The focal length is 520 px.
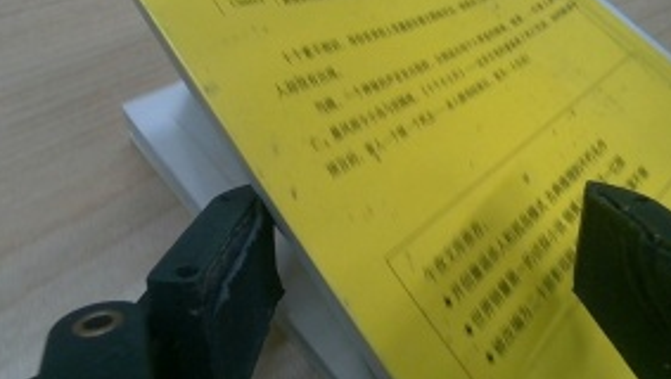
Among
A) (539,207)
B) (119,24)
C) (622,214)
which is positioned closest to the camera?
(622,214)

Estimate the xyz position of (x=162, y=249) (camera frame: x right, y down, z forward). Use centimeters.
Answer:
(-4.1, 1.5, 12.7)

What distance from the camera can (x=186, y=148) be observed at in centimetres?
12.8

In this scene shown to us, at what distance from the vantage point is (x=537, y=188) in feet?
0.35

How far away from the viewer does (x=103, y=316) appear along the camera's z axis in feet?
0.22

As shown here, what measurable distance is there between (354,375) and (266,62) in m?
0.07

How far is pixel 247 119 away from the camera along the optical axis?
94mm

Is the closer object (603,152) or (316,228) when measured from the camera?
(316,228)

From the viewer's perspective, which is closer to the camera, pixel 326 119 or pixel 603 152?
pixel 326 119

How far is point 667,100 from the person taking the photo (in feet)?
0.48

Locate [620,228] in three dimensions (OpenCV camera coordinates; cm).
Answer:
(4.6, 0.6, 7.9)

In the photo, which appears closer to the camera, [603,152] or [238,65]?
[238,65]

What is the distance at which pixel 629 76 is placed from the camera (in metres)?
0.15

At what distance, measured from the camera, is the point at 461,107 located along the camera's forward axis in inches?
4.52

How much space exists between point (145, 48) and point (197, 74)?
0.222ft

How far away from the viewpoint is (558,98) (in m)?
0.13

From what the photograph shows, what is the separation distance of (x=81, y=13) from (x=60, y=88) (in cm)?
2.8

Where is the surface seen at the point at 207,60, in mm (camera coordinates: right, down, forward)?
(-24, -24, 97)

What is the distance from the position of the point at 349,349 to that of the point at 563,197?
2.23 inches

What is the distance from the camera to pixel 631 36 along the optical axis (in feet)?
0.53

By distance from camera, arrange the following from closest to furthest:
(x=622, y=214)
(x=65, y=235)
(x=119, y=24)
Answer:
1. (x=622, y=214)
2. (x=65, y=235)
3. (x=119, y=24)

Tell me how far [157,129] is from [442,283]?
8.4 centimetres

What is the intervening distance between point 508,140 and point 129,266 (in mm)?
93
